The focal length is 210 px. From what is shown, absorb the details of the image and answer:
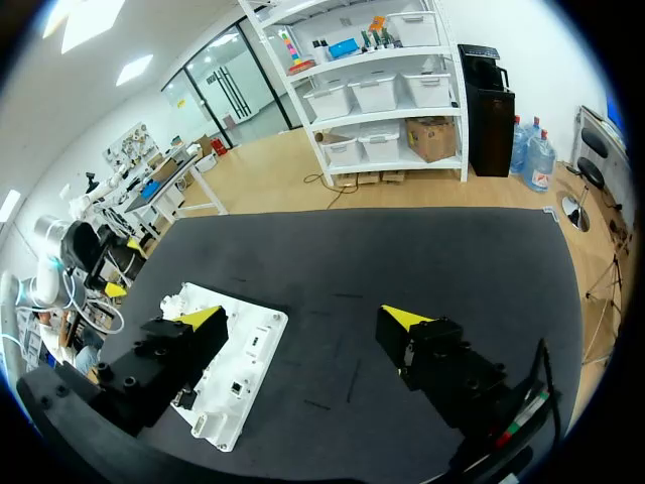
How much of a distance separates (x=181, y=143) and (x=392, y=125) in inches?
137.80

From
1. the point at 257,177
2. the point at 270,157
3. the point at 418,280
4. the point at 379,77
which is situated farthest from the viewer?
the point at 270,157

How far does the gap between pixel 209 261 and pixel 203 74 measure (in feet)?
11.964

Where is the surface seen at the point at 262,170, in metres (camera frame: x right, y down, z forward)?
(-0.578, -0.778, 2.408)

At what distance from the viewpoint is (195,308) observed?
38.2 cm

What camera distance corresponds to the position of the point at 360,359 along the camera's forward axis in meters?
0.227

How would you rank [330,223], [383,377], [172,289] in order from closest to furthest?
[383,377]
[330,223]
[172,289]

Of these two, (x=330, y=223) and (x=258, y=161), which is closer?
(x=330, y=223)

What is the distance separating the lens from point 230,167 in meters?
2.962

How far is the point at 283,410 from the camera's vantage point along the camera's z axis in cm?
20.7

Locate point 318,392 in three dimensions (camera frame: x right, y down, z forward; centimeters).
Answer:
(1.0, 19.4, 21.3)

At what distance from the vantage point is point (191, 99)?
2745mm

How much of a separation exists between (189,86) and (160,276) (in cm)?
375.7

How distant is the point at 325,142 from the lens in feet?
4.879

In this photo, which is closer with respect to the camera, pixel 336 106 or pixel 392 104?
pixel 392 104

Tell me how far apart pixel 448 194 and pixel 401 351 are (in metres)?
1.467

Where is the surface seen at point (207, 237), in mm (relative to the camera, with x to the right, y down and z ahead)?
(-295, 3, 556)

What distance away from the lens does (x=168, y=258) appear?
575mm

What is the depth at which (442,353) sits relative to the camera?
0.184 feet

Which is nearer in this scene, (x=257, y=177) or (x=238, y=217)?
(x=238, y=217)

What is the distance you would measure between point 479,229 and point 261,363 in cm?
39.3

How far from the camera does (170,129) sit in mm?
2968

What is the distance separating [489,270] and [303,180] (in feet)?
5.987
